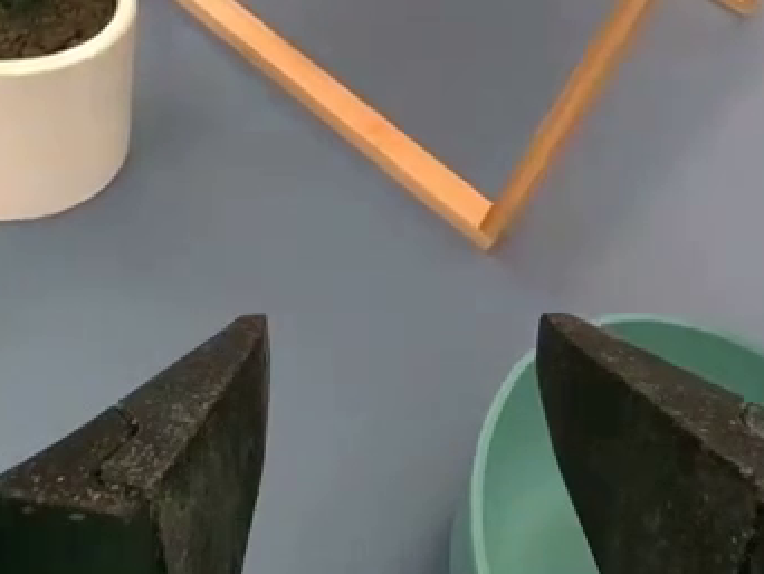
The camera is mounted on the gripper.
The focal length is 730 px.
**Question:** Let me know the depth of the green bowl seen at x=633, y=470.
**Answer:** about 7.8 centimetres

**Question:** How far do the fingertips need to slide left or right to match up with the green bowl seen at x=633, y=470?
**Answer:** right by 2.2 centimetres

